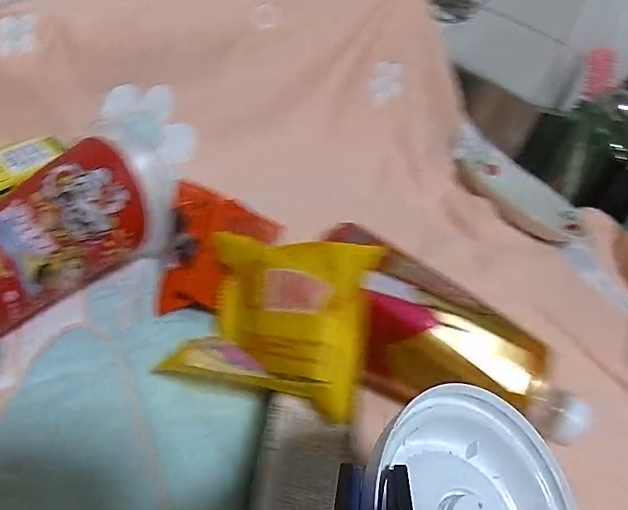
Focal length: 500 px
Q1. Which lies at the greater depth: the peach towel at column 248, row 98 or the red snack cup at column 62, row 235?
A1. The more distant is the peach towel.

Q2. If I'm looking through this camera, how far away is the white plastic lid at column 483, row 478?
A2. Looks like 0.149 meters.

Q3. Which is closer to where the photo was taken from, the spot at column 599, row 160 or the spot at column 14, row 284?
A3. The spot at column 14, row 284.

Q4. What is the Euclidean distance between the peach towel at column 248, row 98 and the red snack cup at column 62, row 235?
A4. 0.262 meters

Q5. Please tell me the depth of the yellow wrapper at column 288, row 316 as seen from the camera.
A5. Estimated at 0.229 meters.

Q6. What distance is the amber bottle at column 451, row 332 from the camera at?
A6. Approximately 0.242 meters.

